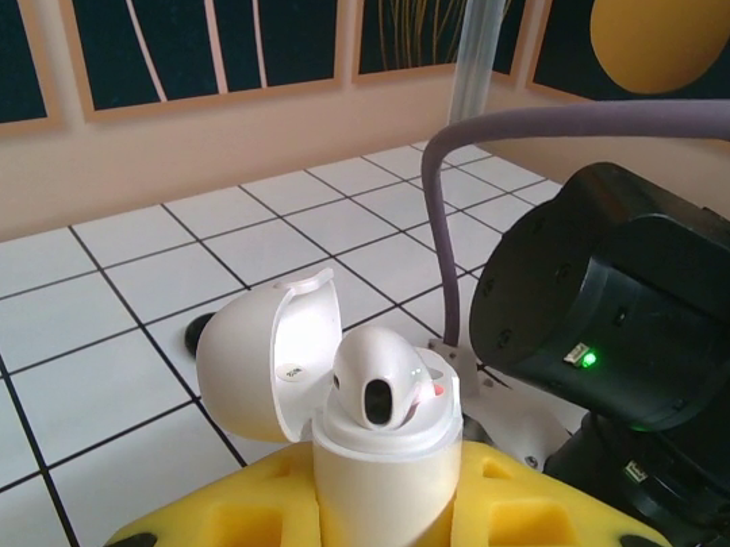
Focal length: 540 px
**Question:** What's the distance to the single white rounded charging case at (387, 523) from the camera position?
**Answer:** 69 millimetres.

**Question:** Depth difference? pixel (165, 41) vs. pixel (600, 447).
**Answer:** 357 millimetres.

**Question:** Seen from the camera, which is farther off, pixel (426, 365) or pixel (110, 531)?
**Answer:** Pixel (110, 531).

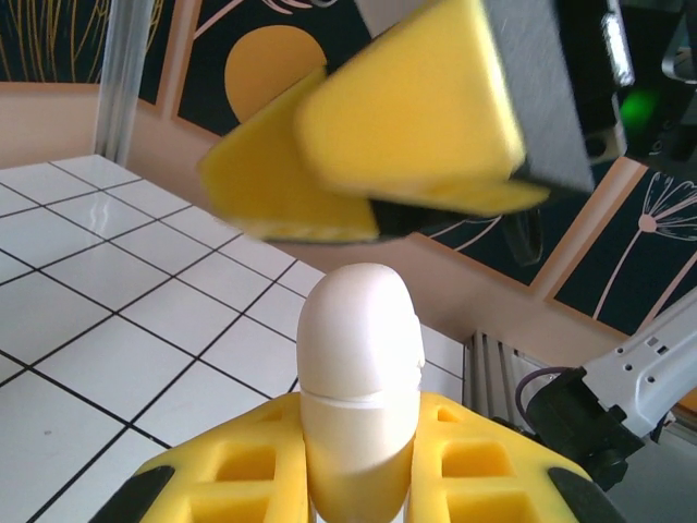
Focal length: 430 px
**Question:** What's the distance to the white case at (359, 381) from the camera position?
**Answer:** 67 millimetres.

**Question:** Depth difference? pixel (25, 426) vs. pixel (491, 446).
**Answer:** 250 millimetres.

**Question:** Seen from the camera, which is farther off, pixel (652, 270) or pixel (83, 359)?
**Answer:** Pixel (652, 270).

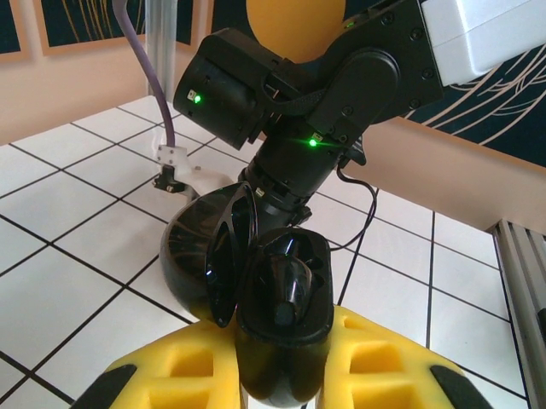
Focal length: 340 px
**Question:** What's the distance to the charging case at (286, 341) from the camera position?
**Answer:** 62 millimetres.

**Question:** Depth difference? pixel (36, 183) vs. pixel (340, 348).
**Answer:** 354 millimetres.

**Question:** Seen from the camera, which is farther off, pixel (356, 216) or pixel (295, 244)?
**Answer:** Pixel (356, 216).

